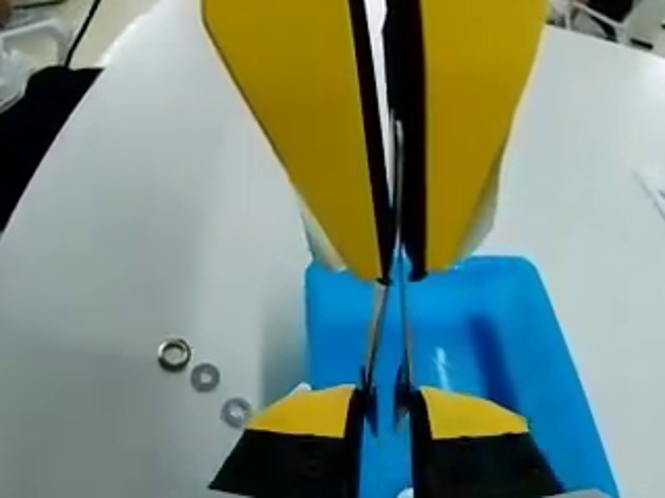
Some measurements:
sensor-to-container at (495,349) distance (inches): 9
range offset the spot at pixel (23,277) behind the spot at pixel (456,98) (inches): 7
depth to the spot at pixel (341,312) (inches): 9
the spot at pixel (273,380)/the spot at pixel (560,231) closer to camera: spot at pixel (273,380)
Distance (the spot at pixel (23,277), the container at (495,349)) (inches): 12
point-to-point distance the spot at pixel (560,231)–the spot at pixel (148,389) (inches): 12
